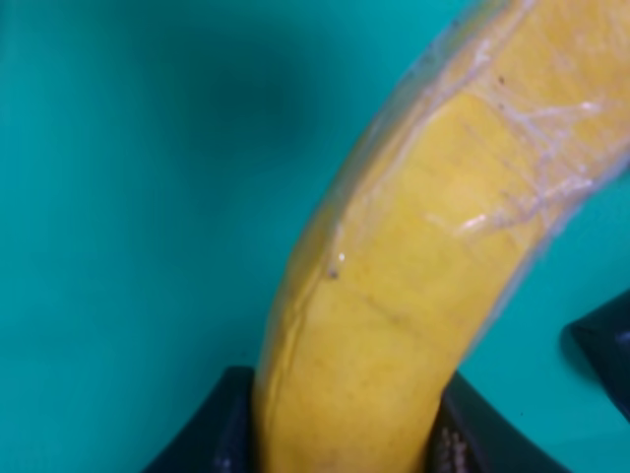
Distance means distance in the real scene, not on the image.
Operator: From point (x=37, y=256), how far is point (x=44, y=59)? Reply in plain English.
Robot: It comes to 9.2 centimetres.
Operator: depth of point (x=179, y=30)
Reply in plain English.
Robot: 29.3 centimetres, roughly.
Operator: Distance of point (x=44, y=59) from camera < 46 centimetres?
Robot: yes
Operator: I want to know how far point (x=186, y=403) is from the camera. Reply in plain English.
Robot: Its depth is about 30.2 centimetres.
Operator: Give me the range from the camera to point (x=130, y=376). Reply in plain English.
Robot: It's roughly 29.6 centimetres from the lens.
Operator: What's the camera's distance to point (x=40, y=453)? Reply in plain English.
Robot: Approximately 29.0 centimetres.
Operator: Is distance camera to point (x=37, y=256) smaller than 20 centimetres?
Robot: no
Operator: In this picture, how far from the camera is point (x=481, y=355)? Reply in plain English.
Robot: Depth: 32.6 centimetres.
